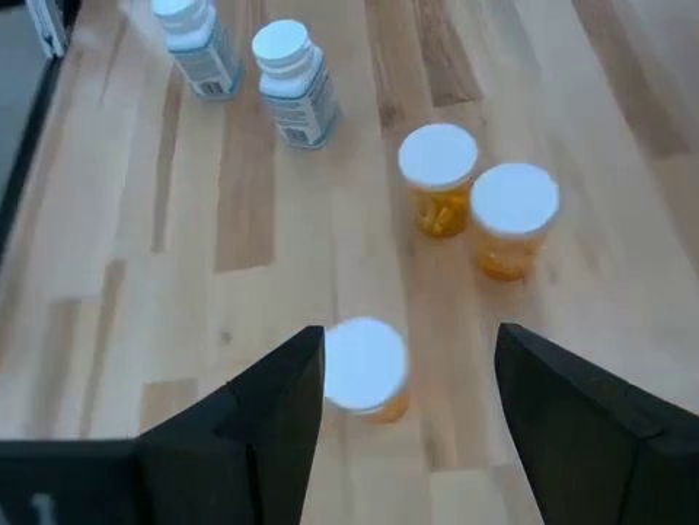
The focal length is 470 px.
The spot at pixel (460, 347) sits 29 cm from the camera.
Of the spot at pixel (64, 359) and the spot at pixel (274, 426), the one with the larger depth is the spot at pixel (64, 359).
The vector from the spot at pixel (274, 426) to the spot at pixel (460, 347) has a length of 23 cm.
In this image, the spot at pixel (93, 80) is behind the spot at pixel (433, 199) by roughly 21 cm.
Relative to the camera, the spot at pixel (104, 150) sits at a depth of 43 cm.
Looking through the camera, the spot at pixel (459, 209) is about 29 cm away.
